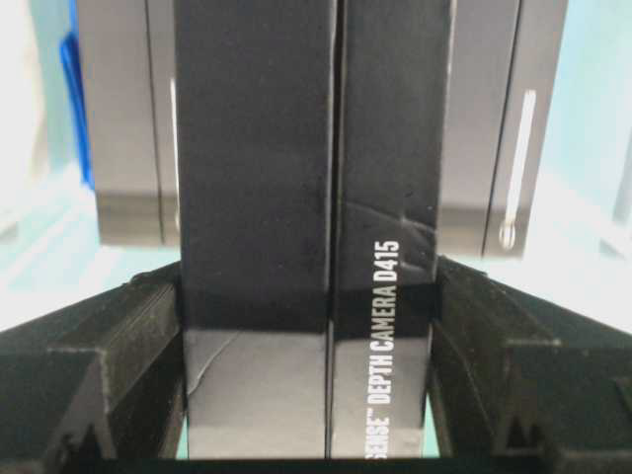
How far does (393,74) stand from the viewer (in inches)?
4.55

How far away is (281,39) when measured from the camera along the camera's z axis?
0.113m

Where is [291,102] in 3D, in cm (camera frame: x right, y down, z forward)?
(-0.4, -2.6, 11.6)

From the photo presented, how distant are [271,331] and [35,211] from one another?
9.80 inches

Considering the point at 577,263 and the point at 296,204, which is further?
the point at 577,263

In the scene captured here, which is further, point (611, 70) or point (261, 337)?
point (611, 70)

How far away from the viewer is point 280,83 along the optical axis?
115mm

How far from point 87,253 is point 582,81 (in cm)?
29.4

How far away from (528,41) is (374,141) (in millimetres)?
200

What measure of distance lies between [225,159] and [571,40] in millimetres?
299

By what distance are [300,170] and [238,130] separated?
14 mm

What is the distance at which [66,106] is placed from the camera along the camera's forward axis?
0.359 m

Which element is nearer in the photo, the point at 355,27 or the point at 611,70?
the point at 355,27

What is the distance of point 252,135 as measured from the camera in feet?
0.387

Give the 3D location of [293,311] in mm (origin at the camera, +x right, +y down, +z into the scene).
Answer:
(-4, 13, 129)

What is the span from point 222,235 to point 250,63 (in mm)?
32

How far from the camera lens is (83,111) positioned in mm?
365

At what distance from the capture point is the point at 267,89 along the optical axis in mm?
115

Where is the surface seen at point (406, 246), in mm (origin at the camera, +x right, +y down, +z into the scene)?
(18, 0, 126)

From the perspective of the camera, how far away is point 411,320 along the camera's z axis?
131mm

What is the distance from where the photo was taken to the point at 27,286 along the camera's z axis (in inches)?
13.18
